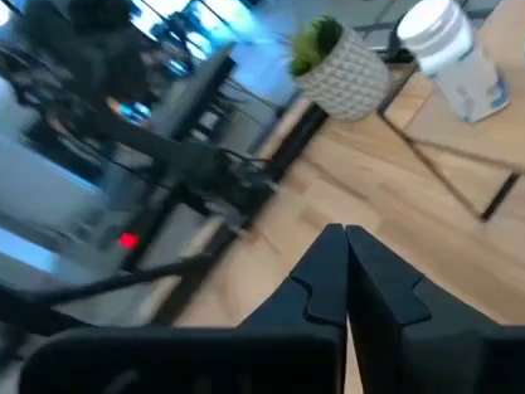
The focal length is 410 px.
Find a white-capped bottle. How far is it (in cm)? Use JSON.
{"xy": [436, 34], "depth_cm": 25.5}
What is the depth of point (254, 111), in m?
3.739
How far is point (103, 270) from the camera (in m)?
1.083
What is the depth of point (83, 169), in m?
4.205
